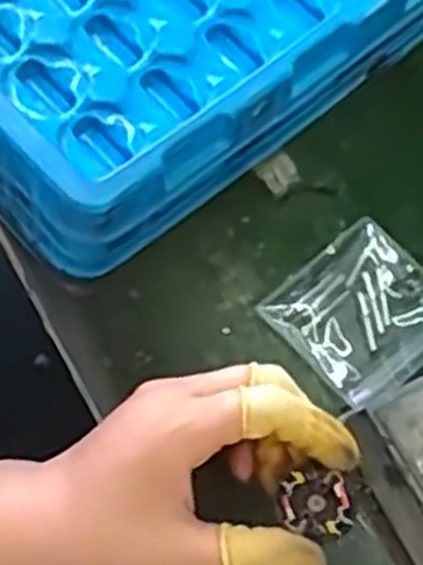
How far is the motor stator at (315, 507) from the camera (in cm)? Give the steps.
Edge pixels: (316, 462), (316, 542)
Physical size: about 3.1 cm
Size in pixels = 542 - 462 = 80 px
Focal length: about 870 px
Distance = focal length * physical size / size in pixels = 870 * 3.1 / 80 = 33.7 cm
